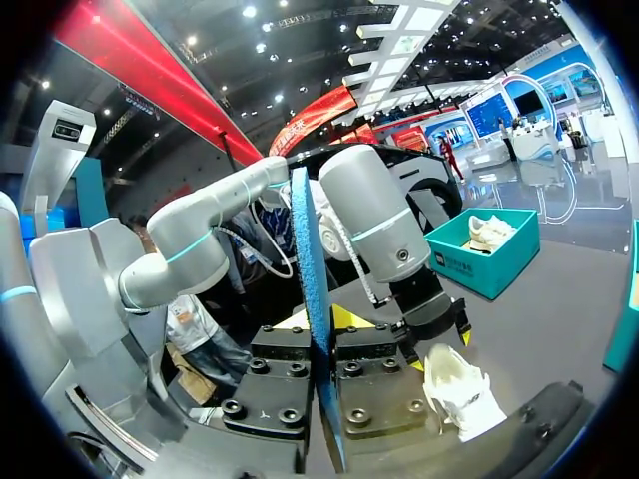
From the camera, how far is pixel (383, 113) (metres)? Answer: 6.58 meters.
If you measured straight from pixel (276, 122) to pixel (177, 264) with a ruler, what would you get (metres)? Answer: 7.08 meters or so.
Tell me how far into the scene pixel (225, 340) sits, measured from the camera. Report lengths in metres. Answer: It's about 1.21 meters away.
